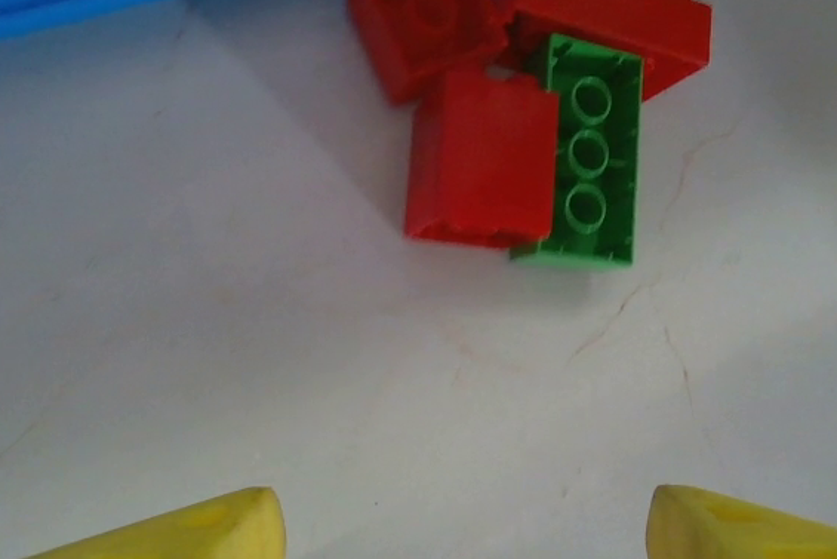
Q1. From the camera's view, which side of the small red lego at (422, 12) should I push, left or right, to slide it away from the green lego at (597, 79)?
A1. Right

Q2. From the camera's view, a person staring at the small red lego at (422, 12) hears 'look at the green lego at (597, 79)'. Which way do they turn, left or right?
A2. Right

